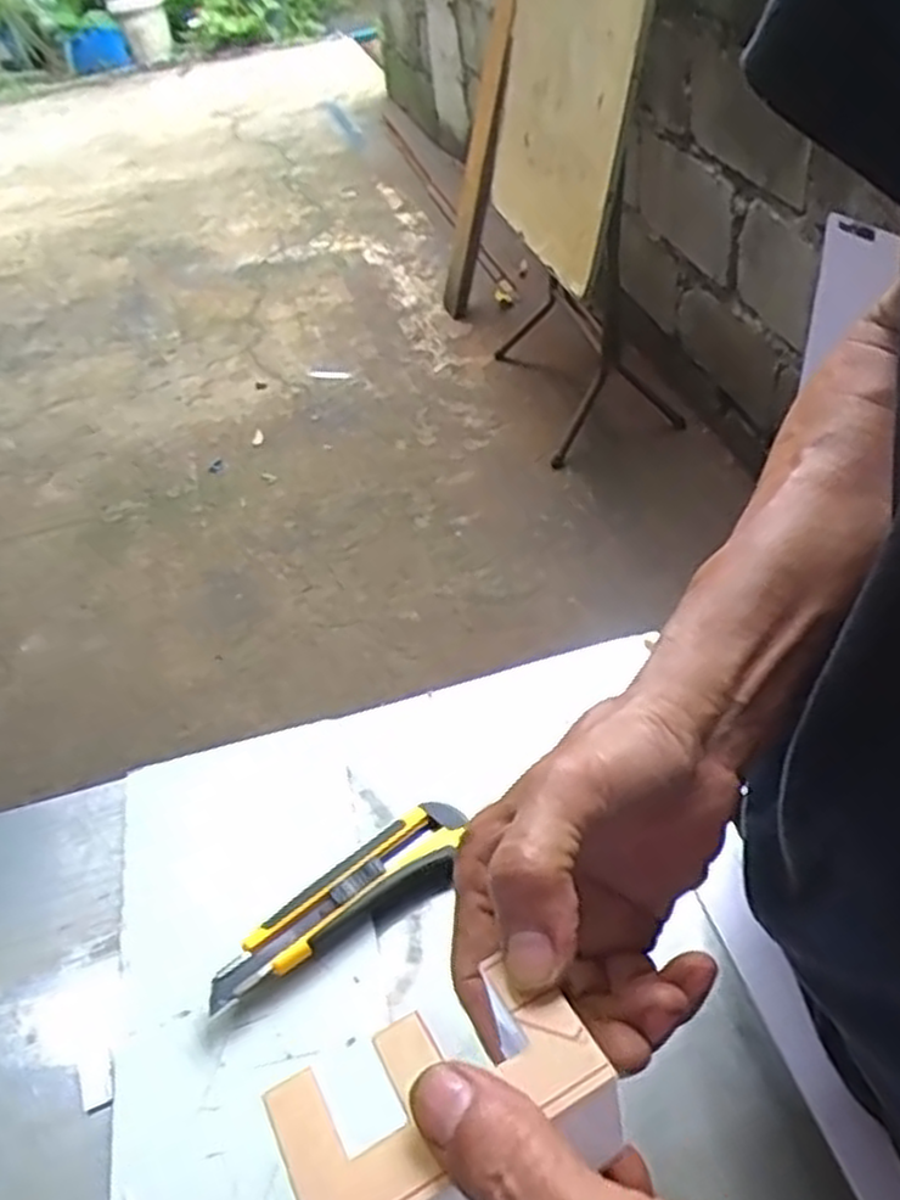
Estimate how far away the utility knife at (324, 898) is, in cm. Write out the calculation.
Edge pixels: (212, 980), (463, 833)
Actual size parallel to the image plane ≈ 15.9 cm
Apparent size = √((463 - 212)² + (980 - 833)²) = 291 px
Focal length ≈ 900 px
Distance from the camera = focal length · actual size / apparent size = 900 · 15.9 / 291 = 49.2 cm
